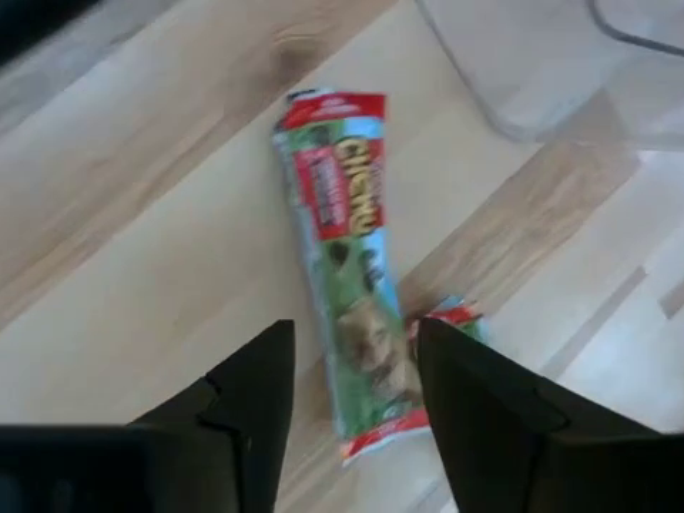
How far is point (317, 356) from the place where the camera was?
190 mm

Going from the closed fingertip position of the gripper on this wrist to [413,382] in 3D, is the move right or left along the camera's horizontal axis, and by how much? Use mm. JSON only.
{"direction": "right", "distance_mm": 25}

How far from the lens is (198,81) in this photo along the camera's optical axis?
0.517 feet

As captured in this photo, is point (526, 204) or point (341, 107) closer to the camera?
point (341, 107)

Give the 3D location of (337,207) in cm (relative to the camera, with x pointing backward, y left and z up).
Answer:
(-15.8, 0.2, 1.7)

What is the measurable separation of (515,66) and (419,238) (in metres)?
0.085

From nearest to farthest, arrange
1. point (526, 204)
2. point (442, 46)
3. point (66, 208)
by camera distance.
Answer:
point (66, 208)
point (442, 46)
point (526, 204)

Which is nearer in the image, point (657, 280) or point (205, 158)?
point (205, 158)

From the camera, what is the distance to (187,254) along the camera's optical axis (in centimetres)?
16.5

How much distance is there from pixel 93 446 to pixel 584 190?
242mm

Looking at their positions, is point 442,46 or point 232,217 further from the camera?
point 442,46

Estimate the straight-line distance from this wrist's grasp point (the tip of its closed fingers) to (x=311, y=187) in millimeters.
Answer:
67

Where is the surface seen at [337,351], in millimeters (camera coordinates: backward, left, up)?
(-171, 2, -35)

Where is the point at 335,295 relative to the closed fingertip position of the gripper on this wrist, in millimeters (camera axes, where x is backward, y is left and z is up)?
(-54, 7, 6)

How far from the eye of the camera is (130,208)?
0.155m

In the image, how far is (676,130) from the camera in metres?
0.243

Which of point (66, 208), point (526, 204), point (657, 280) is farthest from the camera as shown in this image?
point (657, 280)

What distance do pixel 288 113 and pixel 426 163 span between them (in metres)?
0.066

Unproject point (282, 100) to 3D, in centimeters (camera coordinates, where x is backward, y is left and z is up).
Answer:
(-16.9, 2.2, 5.7)

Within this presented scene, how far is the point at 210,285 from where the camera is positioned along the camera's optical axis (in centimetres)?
17.0

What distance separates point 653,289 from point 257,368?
0.258 meters

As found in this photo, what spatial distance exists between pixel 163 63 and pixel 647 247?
0.250 m

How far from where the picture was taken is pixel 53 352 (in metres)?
0.153

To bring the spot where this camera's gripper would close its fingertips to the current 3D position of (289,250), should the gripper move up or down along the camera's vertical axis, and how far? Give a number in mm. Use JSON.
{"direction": "up", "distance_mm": 23}

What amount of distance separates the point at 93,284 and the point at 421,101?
143mm

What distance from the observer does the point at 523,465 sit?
0.207 feet

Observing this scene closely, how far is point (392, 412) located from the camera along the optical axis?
0.182 metres
